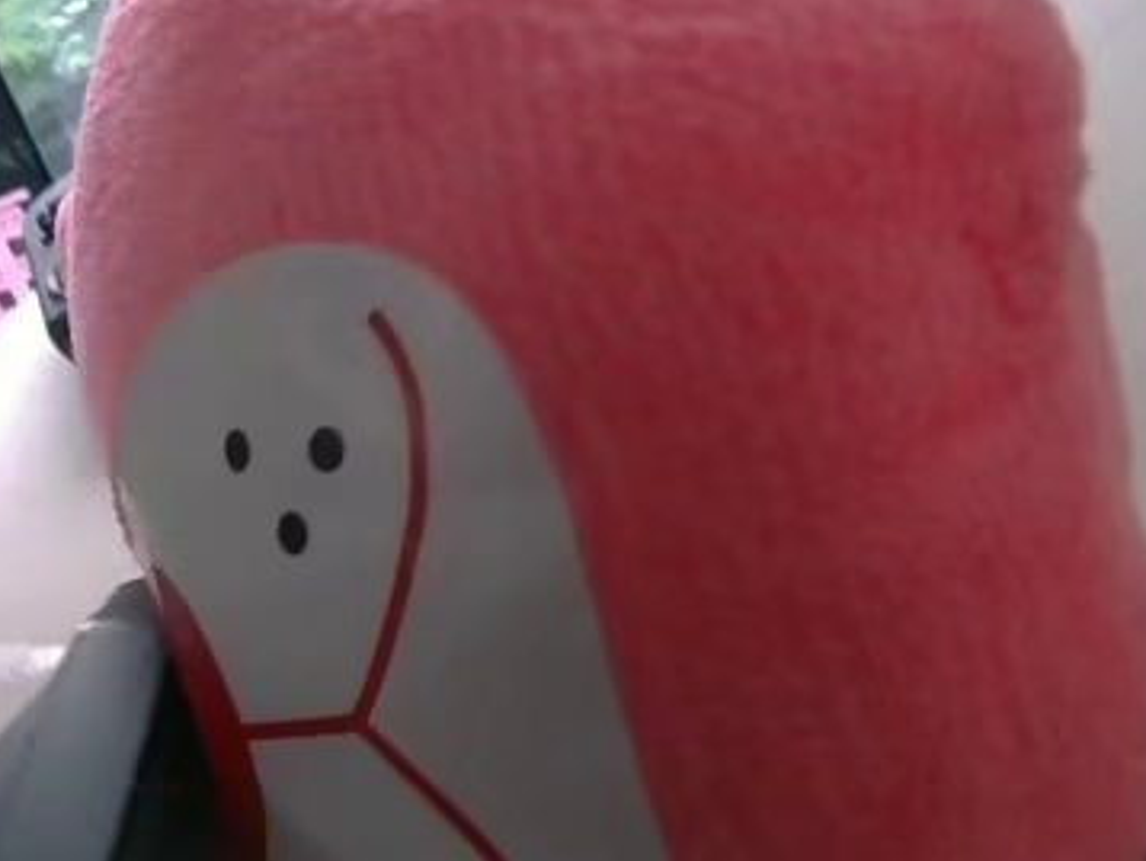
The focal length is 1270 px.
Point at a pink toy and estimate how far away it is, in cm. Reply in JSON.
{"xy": [638, 468], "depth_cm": 5.6}
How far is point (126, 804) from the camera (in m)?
0.07
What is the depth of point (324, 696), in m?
0.07
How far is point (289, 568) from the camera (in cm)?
6.7
